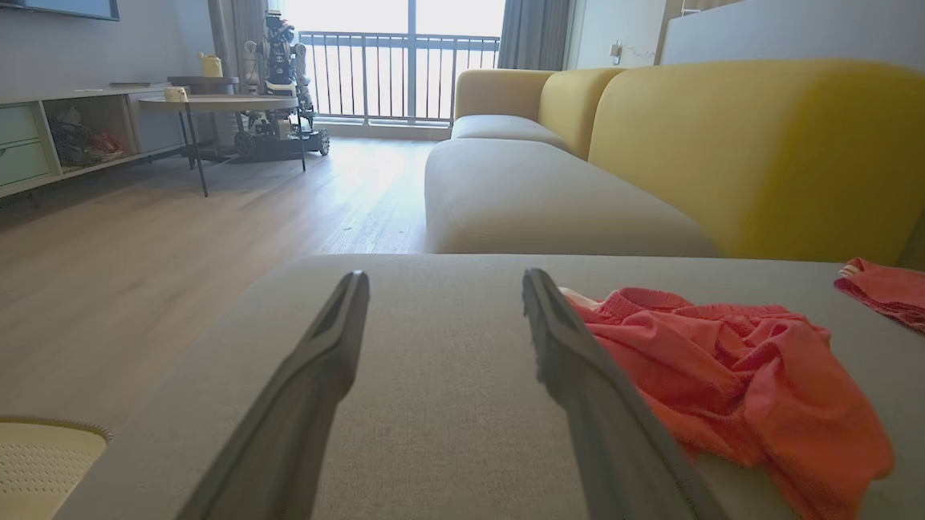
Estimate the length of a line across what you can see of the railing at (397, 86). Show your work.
Actual size ≈ 81.1 cm
Edges: (397, 118), (399, 33)
Size in the image = √((399 - 397)² + (118 - 33)²) = 85 px
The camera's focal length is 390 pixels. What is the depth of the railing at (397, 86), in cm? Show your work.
Depth = focal length · actual size / size in the image = 390 · 81.1 / 85 = 372.1 cm
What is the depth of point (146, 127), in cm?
219.3
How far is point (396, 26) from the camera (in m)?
3.824
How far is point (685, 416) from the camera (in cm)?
25.5
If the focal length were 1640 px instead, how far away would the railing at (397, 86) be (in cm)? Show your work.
Depth = focal length · actual size / size in the image = 1640 · 81.1 / 85 = 1564.8 cm
